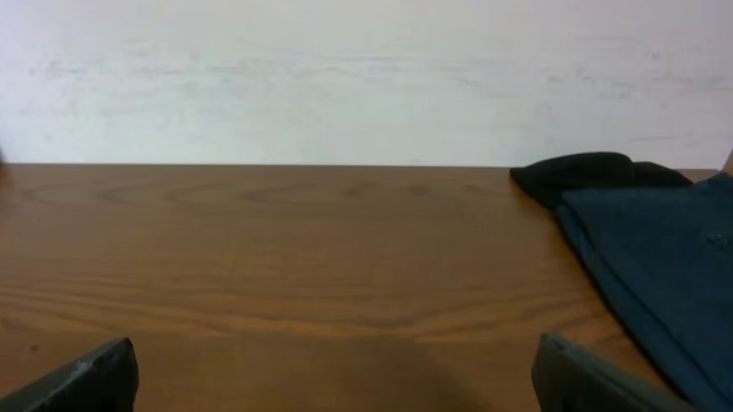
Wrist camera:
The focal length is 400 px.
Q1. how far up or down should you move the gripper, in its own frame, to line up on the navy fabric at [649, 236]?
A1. Down by 10.4 centimeters

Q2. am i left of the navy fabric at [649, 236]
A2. Yes

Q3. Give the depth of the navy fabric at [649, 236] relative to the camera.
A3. Roughly 39.1 centimeters

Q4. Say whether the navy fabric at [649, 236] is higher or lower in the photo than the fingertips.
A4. Higher

